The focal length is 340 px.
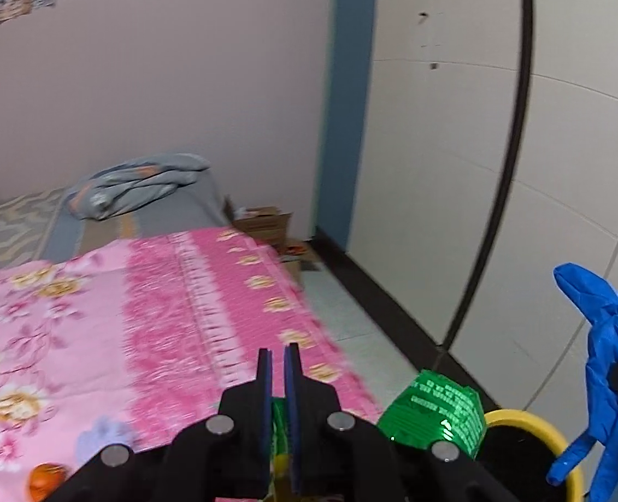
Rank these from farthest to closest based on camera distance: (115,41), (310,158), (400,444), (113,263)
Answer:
(310,158)
(115,41)
(113,263)
(400,444)

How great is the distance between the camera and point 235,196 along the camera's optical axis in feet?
5.736

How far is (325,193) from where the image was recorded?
6.020ft

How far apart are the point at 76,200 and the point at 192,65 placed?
845 mm

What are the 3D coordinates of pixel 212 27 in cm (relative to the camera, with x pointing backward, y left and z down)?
(-129.3, 42.3, -107.6)

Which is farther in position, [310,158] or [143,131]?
[310,158]

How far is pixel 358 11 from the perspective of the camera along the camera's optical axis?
127.7 cm

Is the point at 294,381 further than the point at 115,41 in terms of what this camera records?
No

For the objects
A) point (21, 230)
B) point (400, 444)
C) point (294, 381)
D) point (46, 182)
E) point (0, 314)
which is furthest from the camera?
point (46, 182)

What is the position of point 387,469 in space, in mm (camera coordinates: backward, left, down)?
(-59, -18, 46)

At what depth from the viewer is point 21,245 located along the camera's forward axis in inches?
30.86

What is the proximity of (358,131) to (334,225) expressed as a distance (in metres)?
0.536

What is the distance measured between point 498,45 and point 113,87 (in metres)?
1.546

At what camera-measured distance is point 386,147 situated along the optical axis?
4.296 feet

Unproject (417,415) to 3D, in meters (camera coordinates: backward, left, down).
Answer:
(-0.099, -0.038, 0.054)

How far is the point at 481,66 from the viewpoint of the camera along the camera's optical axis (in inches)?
32.01

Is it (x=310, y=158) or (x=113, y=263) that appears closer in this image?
(x=113, y=263)

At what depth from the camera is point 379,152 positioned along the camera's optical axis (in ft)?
4.444

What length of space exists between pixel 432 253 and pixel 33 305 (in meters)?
1.186

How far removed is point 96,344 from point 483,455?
27.61 inches

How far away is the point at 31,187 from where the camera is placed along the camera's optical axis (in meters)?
1.236

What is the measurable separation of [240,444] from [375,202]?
1421mm

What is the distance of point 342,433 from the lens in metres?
0.073
